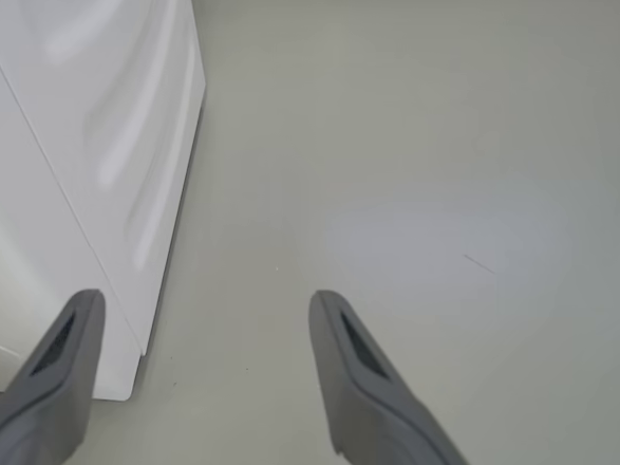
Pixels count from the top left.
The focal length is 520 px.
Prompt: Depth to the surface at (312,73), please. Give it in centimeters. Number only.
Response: 73.4

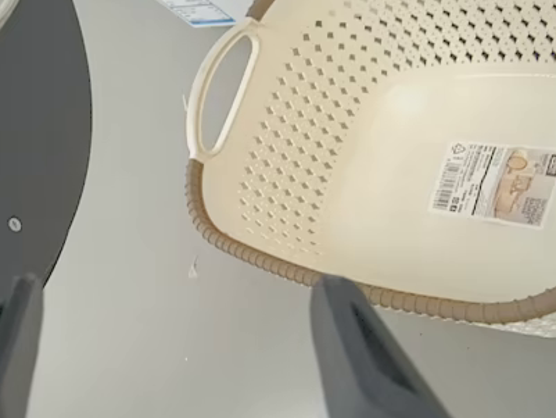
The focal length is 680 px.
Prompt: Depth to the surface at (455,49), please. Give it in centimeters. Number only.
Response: 56.1

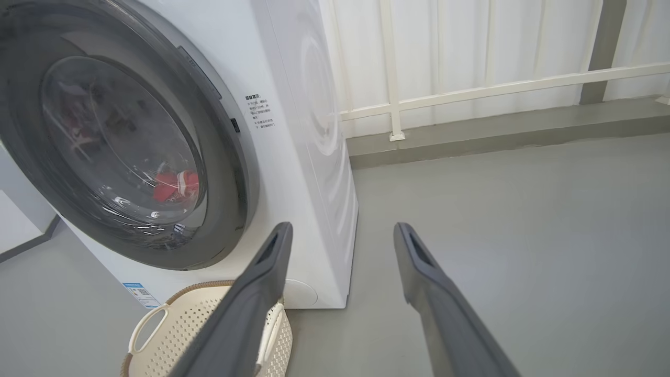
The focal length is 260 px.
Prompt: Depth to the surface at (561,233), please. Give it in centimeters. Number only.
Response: 67.5

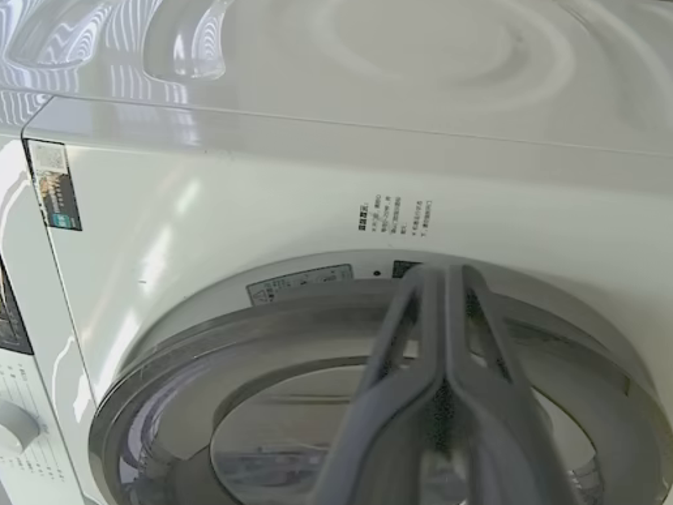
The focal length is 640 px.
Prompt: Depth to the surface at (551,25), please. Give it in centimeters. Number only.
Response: 66.5

